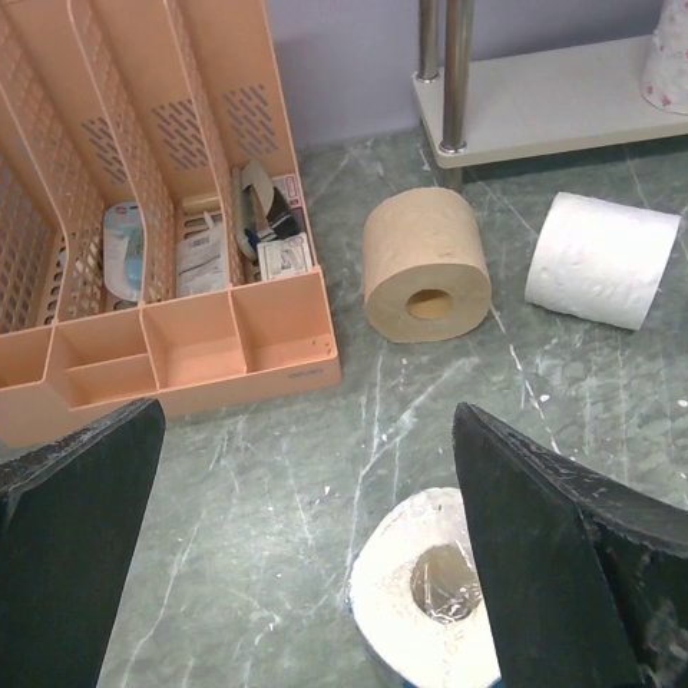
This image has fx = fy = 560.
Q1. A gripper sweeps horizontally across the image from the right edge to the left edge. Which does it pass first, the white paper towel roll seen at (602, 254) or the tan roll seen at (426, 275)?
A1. The white paper towel roll.

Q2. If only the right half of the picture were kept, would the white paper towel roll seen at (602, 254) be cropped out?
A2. No.

